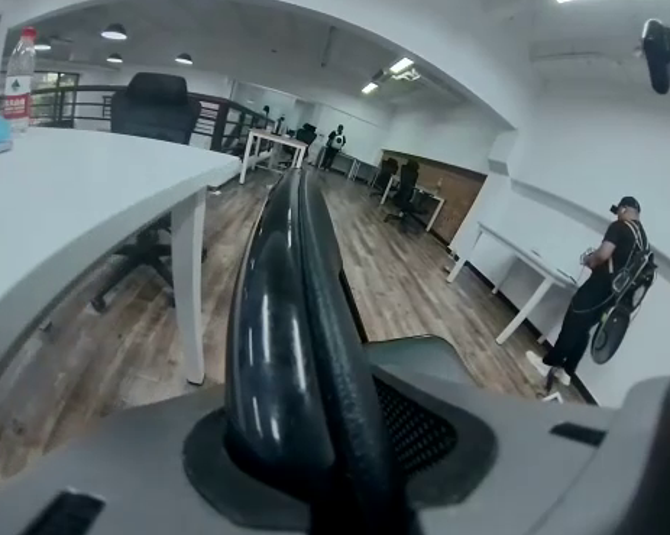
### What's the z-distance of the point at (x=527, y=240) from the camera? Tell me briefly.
It's roughly 2.29 meters from the lens.

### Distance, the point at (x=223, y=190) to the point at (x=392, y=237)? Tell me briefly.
Best guess: 2.31 meters.

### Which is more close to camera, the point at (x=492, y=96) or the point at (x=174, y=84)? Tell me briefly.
Looks like the point at (x=174, y=84).

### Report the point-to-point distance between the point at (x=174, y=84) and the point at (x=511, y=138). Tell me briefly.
Estimated: 3.86 meters.

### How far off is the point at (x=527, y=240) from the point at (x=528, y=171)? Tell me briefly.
The distance is about 0.99 meters.

